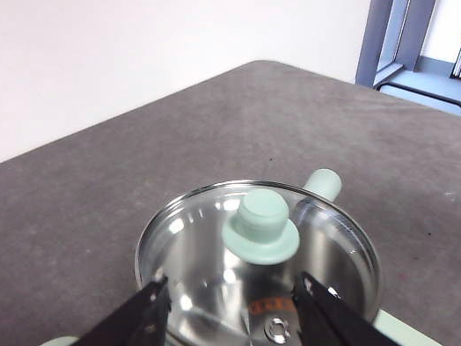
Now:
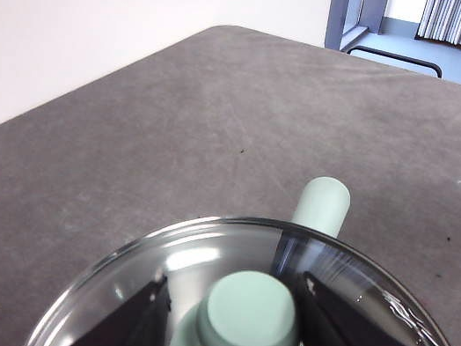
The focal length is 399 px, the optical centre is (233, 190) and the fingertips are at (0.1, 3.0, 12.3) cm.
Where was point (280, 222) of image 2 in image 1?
[289, 185]
